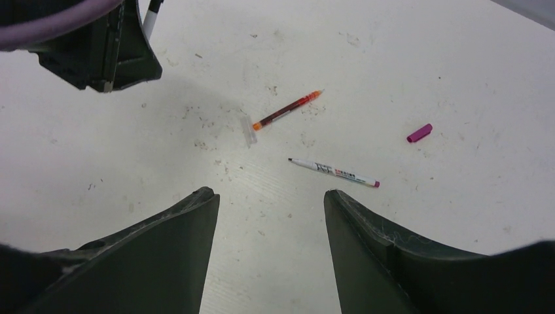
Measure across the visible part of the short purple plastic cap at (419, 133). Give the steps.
Physical size ≈ 4.6 cm
Edge pixels: (407, 141), (432, 126)
Size in pixels = √((432 - 407)² + (141 - 126)²) = 29 px
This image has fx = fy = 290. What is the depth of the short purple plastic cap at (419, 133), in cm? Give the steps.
Depth = focal length × physical size / size in pixels = 290 × 4.6 / 29 = 46.0 cm
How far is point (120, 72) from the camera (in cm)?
23.9
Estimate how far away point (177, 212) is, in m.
0.10
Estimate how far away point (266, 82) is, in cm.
43.0
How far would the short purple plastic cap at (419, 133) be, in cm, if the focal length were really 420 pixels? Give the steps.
Depth = focal length × physical size / size in pixels = 420 × 4.6 / 29 = 66.6 cm
